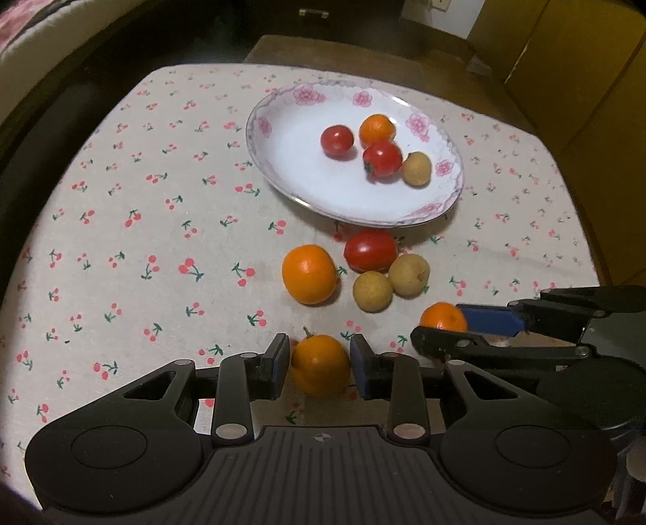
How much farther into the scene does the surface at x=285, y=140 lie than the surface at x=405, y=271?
2.2 inches
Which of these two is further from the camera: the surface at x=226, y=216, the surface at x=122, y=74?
the surface at x=122, y=74
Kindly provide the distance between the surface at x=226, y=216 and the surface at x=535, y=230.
11.9 inches
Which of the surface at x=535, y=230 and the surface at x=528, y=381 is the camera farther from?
the surface at x=535, y=230
